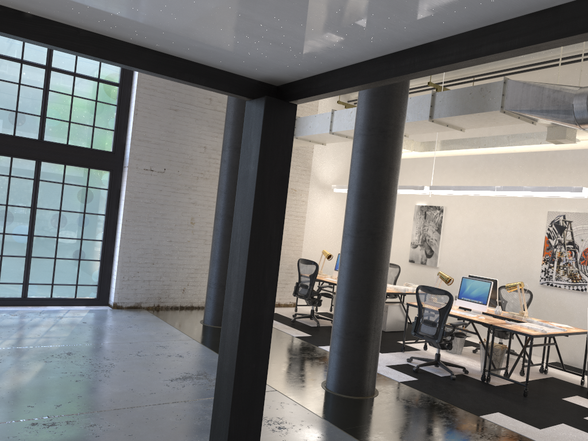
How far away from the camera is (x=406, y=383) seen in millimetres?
5861

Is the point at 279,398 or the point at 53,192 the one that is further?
the point at 53,192

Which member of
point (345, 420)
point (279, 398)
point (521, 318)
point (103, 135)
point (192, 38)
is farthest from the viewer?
point (103, 135)

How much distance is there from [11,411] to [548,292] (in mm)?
7497

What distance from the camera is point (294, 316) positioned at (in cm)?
900

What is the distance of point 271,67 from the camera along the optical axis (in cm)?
196

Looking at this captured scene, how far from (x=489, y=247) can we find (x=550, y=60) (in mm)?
3230

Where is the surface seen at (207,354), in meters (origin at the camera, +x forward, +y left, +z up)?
(6.17, 1.05, -1.52)

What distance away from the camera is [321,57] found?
5.84ft

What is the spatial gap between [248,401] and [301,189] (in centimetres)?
815

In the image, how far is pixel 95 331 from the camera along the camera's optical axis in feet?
21.8

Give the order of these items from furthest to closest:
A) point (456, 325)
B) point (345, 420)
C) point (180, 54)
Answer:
point (456, 325)
point (345, 420)
point (180, 54)

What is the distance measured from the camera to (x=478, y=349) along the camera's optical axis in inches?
319

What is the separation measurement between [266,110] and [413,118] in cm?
416

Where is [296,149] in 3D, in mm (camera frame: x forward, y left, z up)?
(9973, -51, 1554)

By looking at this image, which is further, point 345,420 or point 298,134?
point 298,134

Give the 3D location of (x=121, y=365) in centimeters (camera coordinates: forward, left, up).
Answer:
(537, 182, -145)

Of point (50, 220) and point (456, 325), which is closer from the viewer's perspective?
point (456, 325)

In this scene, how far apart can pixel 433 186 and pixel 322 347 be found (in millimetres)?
3095

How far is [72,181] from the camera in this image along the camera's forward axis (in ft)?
26.2

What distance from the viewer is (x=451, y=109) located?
543cm

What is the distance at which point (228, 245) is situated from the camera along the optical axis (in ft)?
25.3

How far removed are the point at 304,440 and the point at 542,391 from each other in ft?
11.9
